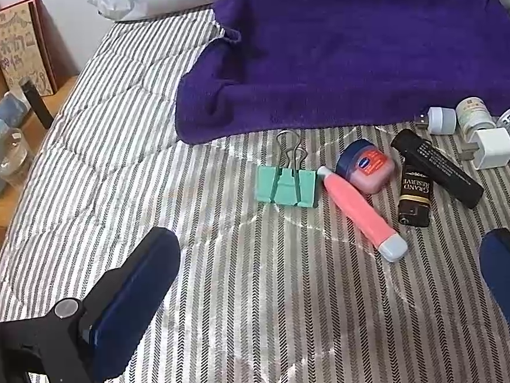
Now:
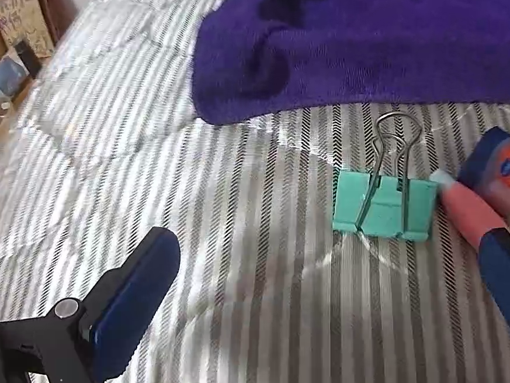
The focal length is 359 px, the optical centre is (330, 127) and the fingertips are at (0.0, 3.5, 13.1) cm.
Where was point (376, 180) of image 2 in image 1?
[279, 171]
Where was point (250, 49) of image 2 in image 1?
[210, 98]
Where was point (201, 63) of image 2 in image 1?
[181, 106]
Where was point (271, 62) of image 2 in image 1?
[223, 106]
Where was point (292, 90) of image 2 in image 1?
[237, 122]
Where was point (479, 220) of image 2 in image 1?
[347, 196]
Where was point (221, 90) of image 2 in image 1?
[193, 123]
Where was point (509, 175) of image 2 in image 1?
[365, 167]
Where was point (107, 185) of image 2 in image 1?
[120, 182]
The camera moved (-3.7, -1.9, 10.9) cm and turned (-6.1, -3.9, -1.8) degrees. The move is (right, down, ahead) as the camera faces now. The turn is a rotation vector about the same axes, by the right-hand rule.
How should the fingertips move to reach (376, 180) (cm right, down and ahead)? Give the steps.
Match in image 1: (279, 171)
Lens distortion: small
With the camera's turn undone = (279, 171) rotated by (6.1, 3.9, 1.8) degrees = (303, 131)
Shift in x = 303 - 376 = -73 px
Pixels from centre = 303 - 330 = -27 px
Depth = (focal length * move right - pixels from centre * move ahead) / shift = (359 * (-3.7) - (-27) * 10.9) / (-73) = (-1328.3 - (-294.3)) / (-73) = -1034 / (-73) = 14.2 cm
Right of the camera = (x - centre x) * depth / focal length = (376 - 330) * 14.2 / 359 = 1.8 cm
Down from the camera = (y - centre y) * depth / focal length = (180 - 127) * 14.2 / 359 = 2.1 cm
Offset = (right, down, depth) - fingertips = (1.8, 2.1, 14.2) - (0.0, 3.5, 13.1) = (1.8, -1.4, 1.1) cm
Would closing now pinch that exact spot? maybe
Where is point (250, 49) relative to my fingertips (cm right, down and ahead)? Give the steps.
Match in image 1: (210, 98)
Lens distortion: too large to triangulate
Depth by eye ≈ 16.5 cm
Right of the camera ≈ -3.8 cm
Down from the camera ≈ -3.7 cm
Offset = (right, down, depth) - fingertips = (-3.8, -3.7, 16.5) - (0.0, 3.5, 13.1) = (-3.8, -7.2, 3.4) cm
Would closing now pinch that exact spot? no
